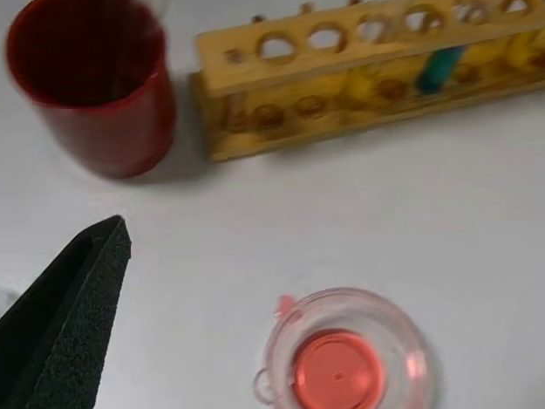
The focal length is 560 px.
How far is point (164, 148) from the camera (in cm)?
36.2
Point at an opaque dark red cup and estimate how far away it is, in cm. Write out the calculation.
Location: (85, 43)
Endpoints: (42, 119), (163, 33)
Apparent size = √((163 − 42)² + (119 − 33)²) = 148 px
Physical size ≈ 7.8 cm
Depth = focal length × physical size / apparent size = 560 × 7.8 / 148 = 29.5 cm
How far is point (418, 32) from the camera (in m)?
0.321
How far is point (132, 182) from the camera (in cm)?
36.5
